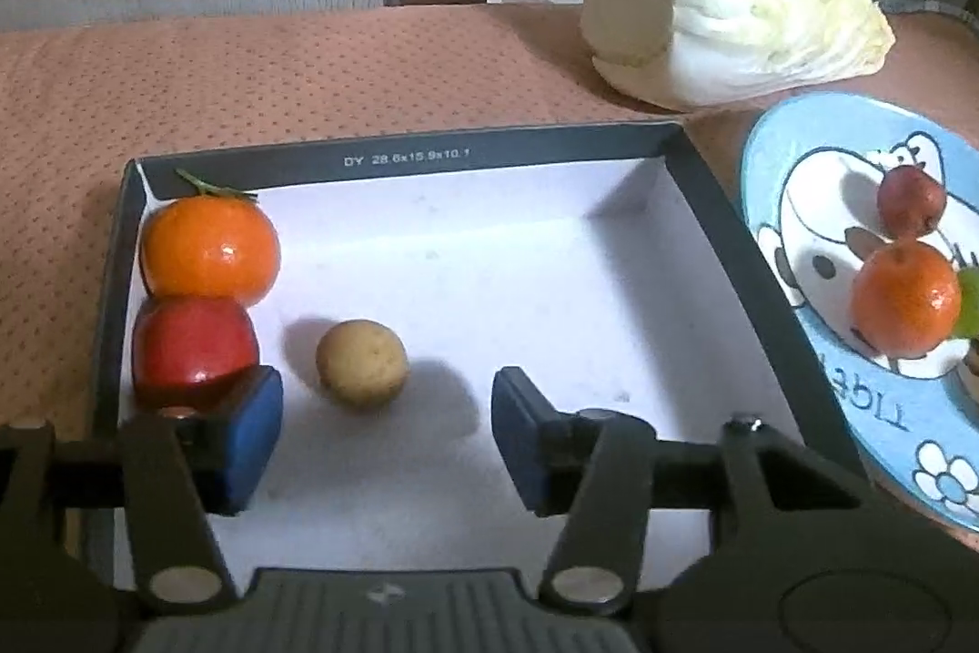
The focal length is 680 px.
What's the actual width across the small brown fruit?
around 0.9in

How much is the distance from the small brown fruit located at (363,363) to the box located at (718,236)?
around 4.3in

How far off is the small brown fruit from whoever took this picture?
around 6.4in

